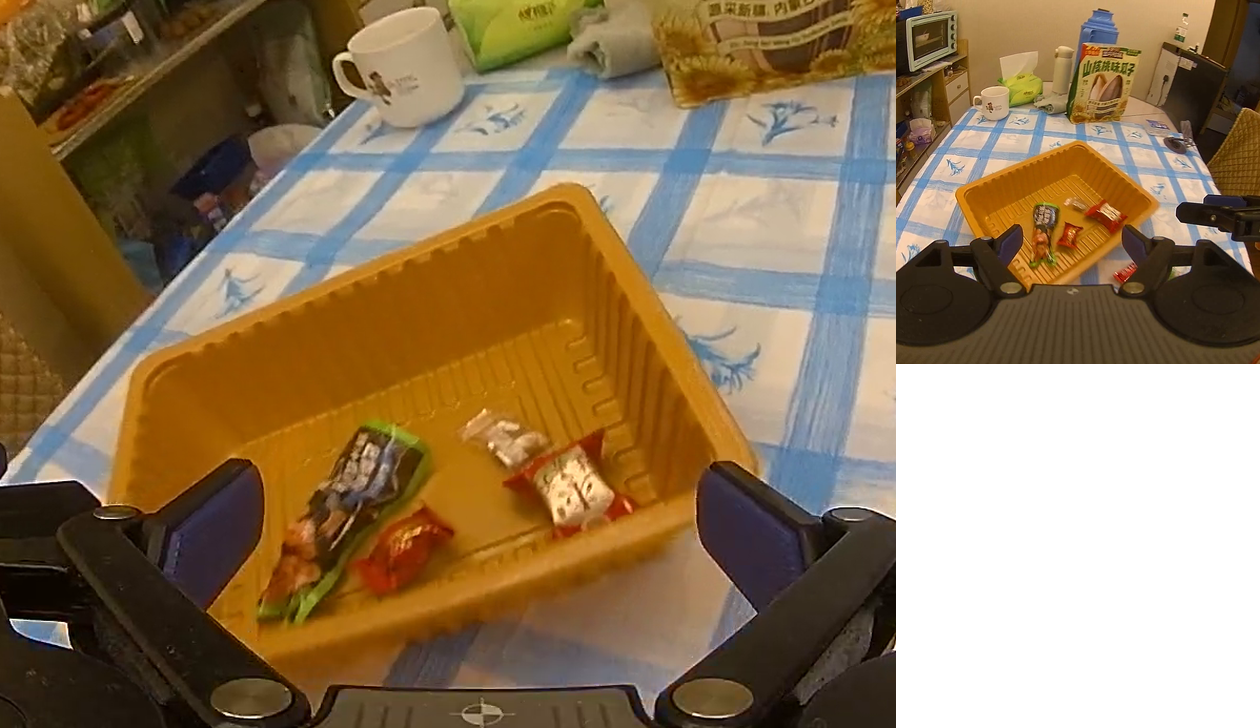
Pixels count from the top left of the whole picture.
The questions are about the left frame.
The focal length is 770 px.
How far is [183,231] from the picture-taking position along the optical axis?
3.792 feet

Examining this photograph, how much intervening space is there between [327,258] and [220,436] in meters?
0.17

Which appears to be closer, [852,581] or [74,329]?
[852,581]

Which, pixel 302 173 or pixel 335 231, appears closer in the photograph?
pixel 335 231

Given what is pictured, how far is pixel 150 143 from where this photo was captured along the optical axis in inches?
53.64

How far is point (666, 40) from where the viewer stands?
1.630 ft

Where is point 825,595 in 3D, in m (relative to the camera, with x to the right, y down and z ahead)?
(0.039, 0.025, 0.073)

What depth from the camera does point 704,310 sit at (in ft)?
1.29

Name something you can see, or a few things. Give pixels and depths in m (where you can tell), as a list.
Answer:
- clear-wrapped candy (505, 438)
- small red candy (405, 546): 0.338 m
- green-topped snack packet (347, 503): 0.362 m
- red-and-white packet (568, 487): 0.320 m
- orange plastic tray (379, 294): 0.412 m

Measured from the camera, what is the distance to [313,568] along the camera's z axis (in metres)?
0.35

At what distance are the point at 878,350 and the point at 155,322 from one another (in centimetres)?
50.0

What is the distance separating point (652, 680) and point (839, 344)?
7.24 inches

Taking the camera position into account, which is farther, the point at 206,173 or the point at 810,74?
the point at 206,173

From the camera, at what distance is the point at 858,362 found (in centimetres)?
33.5

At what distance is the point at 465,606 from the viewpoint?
0.26 meters

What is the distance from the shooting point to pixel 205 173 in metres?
1.26

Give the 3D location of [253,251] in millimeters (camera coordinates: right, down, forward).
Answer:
(-154, -87, 603)

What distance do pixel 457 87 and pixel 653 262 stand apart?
29.1 cm
